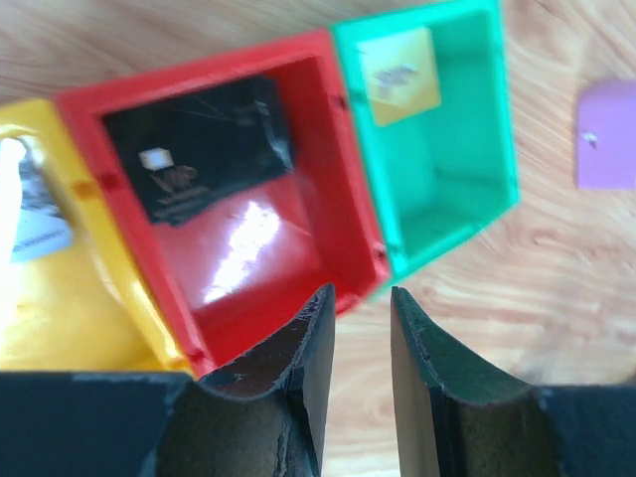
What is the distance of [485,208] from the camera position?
0.320 m

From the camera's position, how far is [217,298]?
0.957 feet

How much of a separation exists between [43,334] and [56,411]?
0.836 feet

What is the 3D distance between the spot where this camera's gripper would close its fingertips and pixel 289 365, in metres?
0.071

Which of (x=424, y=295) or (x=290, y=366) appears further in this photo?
(x=424, y=295)

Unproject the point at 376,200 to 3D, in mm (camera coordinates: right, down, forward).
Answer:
(33, -21, 239)

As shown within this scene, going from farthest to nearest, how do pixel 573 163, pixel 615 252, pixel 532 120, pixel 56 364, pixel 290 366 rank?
pixel 615 252 > pixel 573 163 > pixel 532 120 > pixel 56 364 > pixel 290 366

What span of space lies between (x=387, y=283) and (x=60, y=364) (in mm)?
193

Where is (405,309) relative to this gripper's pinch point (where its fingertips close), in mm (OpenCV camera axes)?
(8, 0, -36)

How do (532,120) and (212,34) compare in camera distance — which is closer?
(212,34)

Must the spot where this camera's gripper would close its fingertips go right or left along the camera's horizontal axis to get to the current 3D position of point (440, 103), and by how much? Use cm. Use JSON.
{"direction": "right", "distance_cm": 7.6}

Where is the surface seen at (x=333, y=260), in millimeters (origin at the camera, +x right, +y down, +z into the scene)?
(12, 16, 301)

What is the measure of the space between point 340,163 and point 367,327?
0.178 metres

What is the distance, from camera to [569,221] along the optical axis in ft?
1.553

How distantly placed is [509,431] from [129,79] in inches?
7.23

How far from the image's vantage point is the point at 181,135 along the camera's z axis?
23.3 cm

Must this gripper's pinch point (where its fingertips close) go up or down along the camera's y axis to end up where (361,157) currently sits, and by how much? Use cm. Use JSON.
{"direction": "up", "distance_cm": 6.3}

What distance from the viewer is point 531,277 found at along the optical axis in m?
0.462

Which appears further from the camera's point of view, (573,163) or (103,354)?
(573,163)

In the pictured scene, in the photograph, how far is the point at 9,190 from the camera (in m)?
0.220

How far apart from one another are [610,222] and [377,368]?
38.3cm

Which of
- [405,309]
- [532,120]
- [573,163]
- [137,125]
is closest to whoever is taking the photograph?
[405,309]

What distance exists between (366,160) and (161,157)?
10.6cm

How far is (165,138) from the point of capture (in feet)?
0.755

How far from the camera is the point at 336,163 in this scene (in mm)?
235

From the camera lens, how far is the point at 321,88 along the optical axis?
216mm

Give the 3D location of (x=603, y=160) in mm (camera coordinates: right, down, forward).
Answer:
(305, -84, 425)
